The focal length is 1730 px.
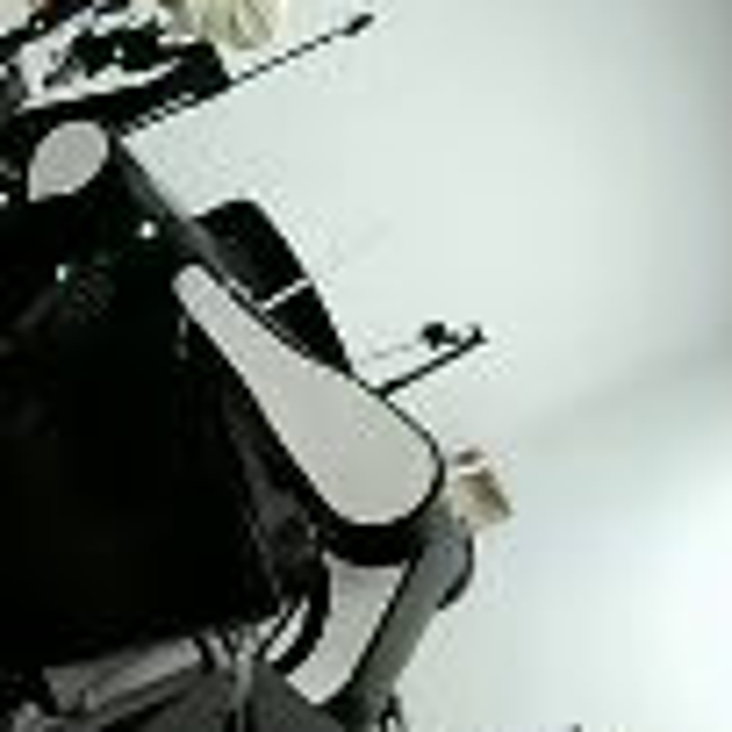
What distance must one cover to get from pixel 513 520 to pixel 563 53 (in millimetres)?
1336

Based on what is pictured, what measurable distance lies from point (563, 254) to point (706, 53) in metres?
0.689

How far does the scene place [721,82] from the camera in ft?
16.736

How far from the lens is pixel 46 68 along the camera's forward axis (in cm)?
277.9

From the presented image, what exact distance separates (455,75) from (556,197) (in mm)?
499

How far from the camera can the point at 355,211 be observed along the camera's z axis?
4.899 m

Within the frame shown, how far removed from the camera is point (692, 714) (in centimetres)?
430.0

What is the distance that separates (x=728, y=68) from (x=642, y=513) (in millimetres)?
1302

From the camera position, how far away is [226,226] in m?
1.759

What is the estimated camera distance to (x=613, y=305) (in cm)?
526.9

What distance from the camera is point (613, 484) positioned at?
509.5 centimetres

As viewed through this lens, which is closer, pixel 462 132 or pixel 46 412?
pixel 46 412

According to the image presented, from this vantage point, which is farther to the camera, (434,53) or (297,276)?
(434,53)

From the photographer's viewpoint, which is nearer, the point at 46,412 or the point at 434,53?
the point at 46,412

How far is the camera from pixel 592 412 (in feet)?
17.681

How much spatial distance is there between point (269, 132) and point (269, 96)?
100 millimetres

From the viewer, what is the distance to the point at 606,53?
494.3cm

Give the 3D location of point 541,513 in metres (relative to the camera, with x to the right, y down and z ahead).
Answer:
(0.512, 0.431, 5.077)

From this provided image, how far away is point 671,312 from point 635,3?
3.157 feet

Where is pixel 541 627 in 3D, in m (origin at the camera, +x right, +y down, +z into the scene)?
(0.475, 0.710, 4.684)

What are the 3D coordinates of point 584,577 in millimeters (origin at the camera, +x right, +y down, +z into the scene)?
(603, 586, 4797)
